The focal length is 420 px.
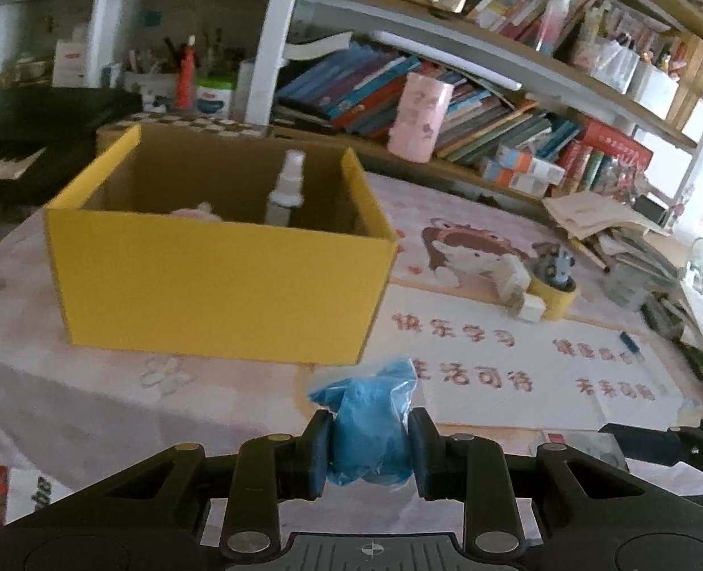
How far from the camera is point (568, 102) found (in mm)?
867

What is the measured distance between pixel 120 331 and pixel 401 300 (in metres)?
0.28

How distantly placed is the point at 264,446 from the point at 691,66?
1120 millimetres

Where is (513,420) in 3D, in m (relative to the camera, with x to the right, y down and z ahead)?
(0.139, 0.116, 0.333)

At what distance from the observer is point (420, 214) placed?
66.3cm

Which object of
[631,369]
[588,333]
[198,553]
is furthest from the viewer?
[588,333]

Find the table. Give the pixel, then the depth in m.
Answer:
(89, 407), 0.263 m

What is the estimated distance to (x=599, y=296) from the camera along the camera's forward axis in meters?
0.61

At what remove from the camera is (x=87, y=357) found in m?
0.28

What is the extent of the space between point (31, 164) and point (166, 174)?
0.30 m

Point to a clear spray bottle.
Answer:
(286, 193)

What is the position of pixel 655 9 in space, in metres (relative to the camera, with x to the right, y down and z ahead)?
(0.678, -0.658, 0.624)

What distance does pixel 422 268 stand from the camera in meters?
0.51

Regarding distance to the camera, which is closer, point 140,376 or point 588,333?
point 140,376

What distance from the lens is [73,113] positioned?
616 mm

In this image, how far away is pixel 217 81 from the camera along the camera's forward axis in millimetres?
766

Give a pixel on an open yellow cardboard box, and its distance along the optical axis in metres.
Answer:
(219, 282), 0.273 metres

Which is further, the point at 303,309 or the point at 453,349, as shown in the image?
the point at 453,349

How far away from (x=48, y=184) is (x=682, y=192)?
1.25 m

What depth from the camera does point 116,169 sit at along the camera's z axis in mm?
341
